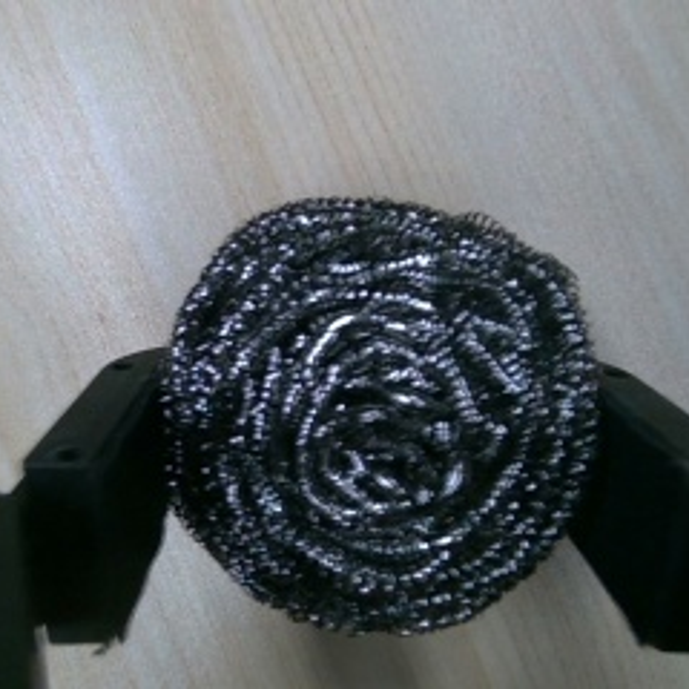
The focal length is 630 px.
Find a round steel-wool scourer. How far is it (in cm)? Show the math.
Location: (380, 374)
Edges: (368, 631), (392, 201)
Apparent span = √((392 - 368)² + (631 - 201)²) = 431 px
Actual span ≈ 4.7 cm
Depth = focal length · actual span / apparent span = 630 · 4.7 / 431 = 6.9 cm
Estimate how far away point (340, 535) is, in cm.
6.5
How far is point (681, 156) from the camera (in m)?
0.10
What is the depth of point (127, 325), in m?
0.12
